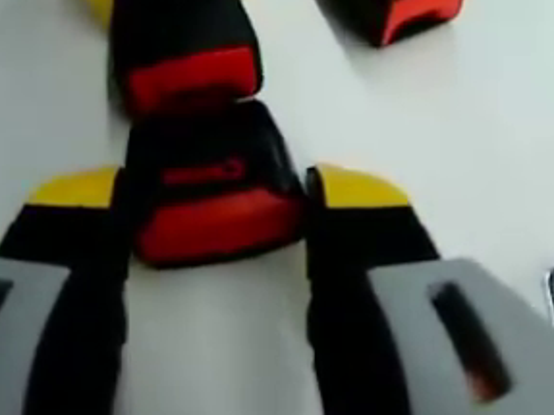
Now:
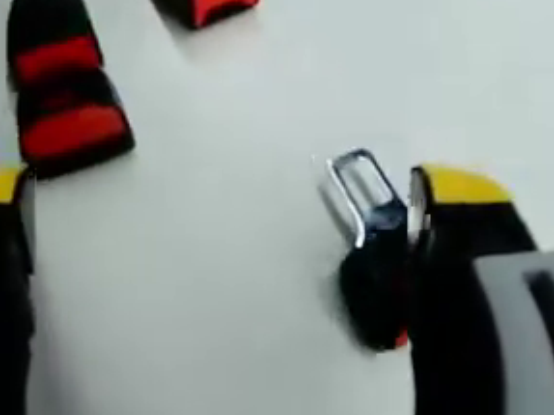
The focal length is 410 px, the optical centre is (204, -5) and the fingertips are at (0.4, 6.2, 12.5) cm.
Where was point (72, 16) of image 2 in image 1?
[211, 14]
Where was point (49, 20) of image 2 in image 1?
[175, 21]
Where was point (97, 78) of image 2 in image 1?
[254, 124]
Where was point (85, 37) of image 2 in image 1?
[236, 50]
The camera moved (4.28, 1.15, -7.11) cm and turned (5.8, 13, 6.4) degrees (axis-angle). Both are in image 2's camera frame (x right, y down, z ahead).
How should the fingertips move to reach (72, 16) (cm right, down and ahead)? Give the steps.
Same point in image 1: (211, 14)
Lens distortion: too large to triangulate
Depth by eye ≈ 21.1 cm
Right of the camera ≈ -7.0 cm
Down from the camera ≈ 1.1 cm
Offset = (right, down, depth) − fingertips = (-7.0, 1.1, 21.1) − (0.4, 6.2, 12.5) = (-7.4, -5.1, 8.6) cm
Between the fingers? no
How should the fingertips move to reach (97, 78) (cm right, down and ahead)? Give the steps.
Same point in image 1: (254, 124)
Lens distortion: small
Without the rotation = (254, 124) rotated by (-5.8, -13, -6.4) degrees = (178, 169)
Disparity in y = 169 − 78 = 91 px
Pixels from centre = 169 − (-5) = 174 px
Depth = (focal length × move down − pixels from centre × move ahead) / disparity = (410 × 1.15 − 174 × (-7.11)) / 91 = (471.5 − (-1237.14)) / 91 = 1708.64 / 91 = 18.8 cm
Right of the camera ≈ -5.1 cm
Down from the camera ≈ 3.9 cm
Offset = (right, down, depth) − fingertips = (-5.1, 3.9, 18.8) − (0.4, 6.2, 12.5) = (-5.5, -2.3, 6.3) cm
Between the fingers? no
